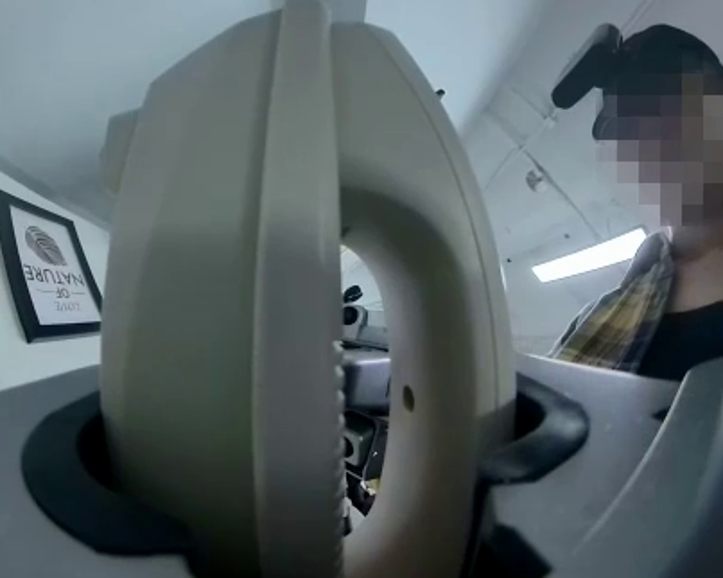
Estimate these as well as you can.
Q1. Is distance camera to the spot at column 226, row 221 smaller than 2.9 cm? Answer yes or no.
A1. No.

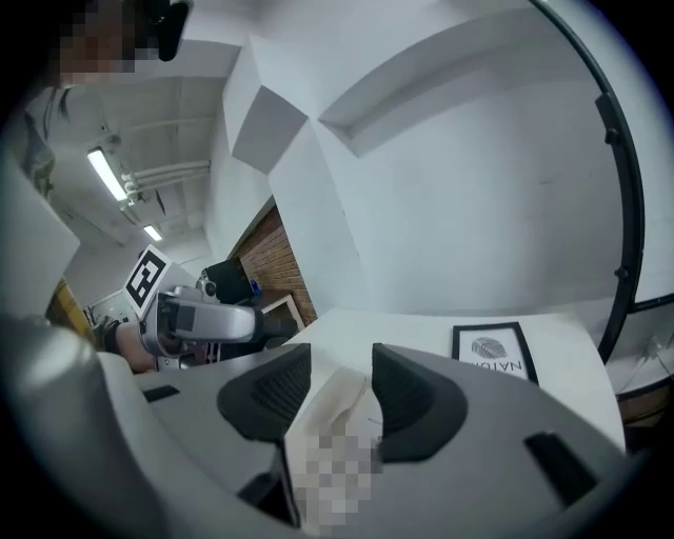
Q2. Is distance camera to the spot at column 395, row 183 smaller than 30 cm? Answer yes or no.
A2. No.

